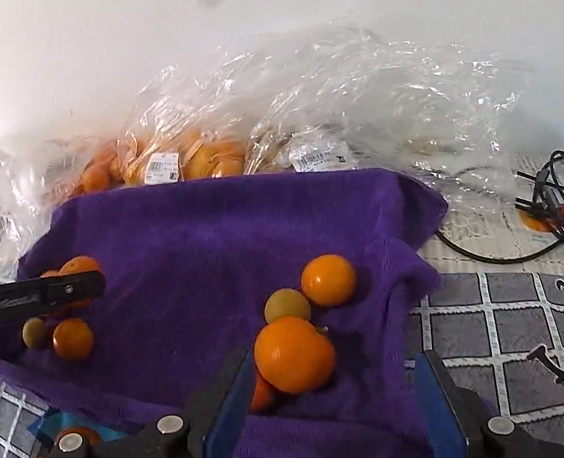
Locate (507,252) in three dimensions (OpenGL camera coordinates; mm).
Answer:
(171, -15, -229)

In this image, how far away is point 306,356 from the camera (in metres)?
0.16

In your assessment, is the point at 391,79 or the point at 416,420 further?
the point at 391,79

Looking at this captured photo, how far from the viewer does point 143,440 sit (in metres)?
0.07

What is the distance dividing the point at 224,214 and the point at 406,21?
0.28m

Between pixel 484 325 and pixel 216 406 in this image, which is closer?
pixel 216 406

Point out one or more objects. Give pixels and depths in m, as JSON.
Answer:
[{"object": "tangerine", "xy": [294, 353], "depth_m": 0.161}]

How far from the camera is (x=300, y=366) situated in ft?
0.52

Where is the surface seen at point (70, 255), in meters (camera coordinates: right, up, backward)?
(-0.220, -0.020, -0.316)

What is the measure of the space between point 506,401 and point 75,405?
0.825 feet

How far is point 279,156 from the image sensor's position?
319 millimetres

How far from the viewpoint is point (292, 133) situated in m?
0.34

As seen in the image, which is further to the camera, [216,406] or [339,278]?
[339,278]

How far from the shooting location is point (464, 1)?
0.28 m

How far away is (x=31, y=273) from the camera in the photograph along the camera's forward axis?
27.2cm

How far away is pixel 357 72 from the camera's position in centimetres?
31.4

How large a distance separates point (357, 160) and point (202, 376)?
0.705 feet

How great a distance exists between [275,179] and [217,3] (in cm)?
24.7
